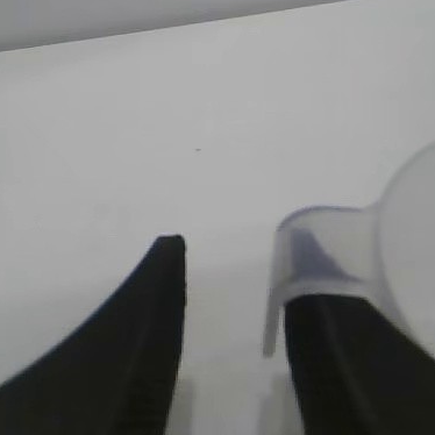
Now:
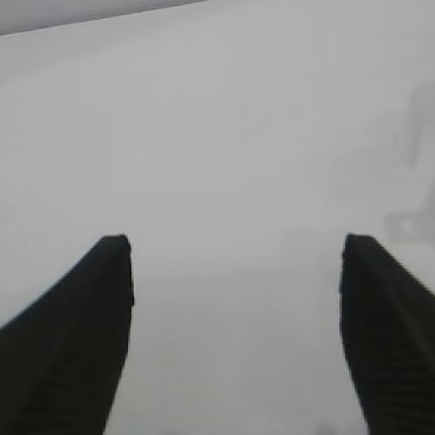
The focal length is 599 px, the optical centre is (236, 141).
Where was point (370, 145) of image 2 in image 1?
[268, 271]
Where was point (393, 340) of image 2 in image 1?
on the gripper
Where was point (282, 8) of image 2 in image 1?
[174, 53]
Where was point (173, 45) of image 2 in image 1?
[22, 100]
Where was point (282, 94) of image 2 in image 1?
[153, 180]
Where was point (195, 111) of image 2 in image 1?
[27, 203]
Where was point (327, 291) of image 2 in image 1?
out of view
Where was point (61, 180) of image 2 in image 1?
out of view
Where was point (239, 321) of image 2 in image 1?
out of view
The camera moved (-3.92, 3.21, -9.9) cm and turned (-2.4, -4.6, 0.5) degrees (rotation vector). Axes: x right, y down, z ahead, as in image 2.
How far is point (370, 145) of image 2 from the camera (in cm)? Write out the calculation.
Same point in image 1: (268, 271)
Lens distortion: small
With the camera's turn undone = (268, 271) rotated by (2.4, 4.6, -0.5) degrees = (317, 245)
Parallax in y = 245 − 145 = 100 px
Pixels from centre = 245 − 141 = 104 px
Depth = (focal length × move down − pixels from centre × move ahead) / parallax = (599 × 3.21 − 104 × (-9.9)) / 100 = (1922.79 − (-1029.6)) / 100 = 2952.39 / 100 = 29.5 cm
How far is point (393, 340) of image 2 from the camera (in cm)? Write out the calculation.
Same point in image 1: it moves with the camera, so can't triangulate
Depth ≈ 9.1 cm
